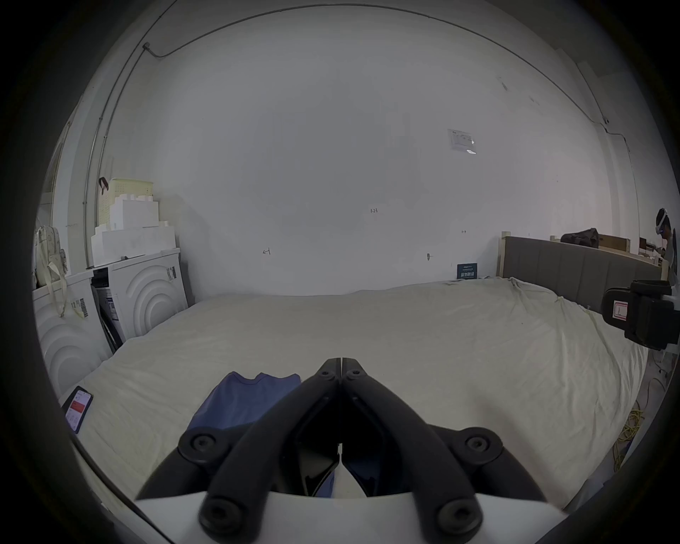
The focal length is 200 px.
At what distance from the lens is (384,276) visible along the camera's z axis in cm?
117.3

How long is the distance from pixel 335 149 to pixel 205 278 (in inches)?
45.78

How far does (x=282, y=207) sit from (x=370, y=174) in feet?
1.774

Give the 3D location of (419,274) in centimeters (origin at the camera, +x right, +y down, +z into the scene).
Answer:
(48.7, 1.4, 117.7)

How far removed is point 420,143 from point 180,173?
162.6 centimetres

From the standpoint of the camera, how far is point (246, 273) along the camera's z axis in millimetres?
1154

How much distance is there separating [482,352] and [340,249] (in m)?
0.875

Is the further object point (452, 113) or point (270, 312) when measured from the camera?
point (452, 113)

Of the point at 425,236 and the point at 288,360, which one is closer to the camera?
the point at 288,360

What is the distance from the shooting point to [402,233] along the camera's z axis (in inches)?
44.37

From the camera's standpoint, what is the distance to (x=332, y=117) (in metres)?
0.971

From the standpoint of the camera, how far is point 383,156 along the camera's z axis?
103.2 centimetres

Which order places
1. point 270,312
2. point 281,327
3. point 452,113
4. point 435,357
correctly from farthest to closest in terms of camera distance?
point 452,113 > point 270,312 > point 281,327 > point 435,357

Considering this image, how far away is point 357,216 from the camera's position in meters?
1.103

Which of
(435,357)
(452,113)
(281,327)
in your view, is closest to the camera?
(435,357)

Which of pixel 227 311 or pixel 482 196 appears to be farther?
pixel 482 196

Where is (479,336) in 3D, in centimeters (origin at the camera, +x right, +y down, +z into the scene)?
(45.5, 21.0, 53.6)

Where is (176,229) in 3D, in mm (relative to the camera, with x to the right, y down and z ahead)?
(-1151, -301, 1082)

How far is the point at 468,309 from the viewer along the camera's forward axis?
72.8 cm

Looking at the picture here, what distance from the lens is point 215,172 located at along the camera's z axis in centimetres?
101.8

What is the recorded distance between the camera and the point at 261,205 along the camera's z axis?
1077 millimetres

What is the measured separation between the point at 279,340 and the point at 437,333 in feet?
1.728

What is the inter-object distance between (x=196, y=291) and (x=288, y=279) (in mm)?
707
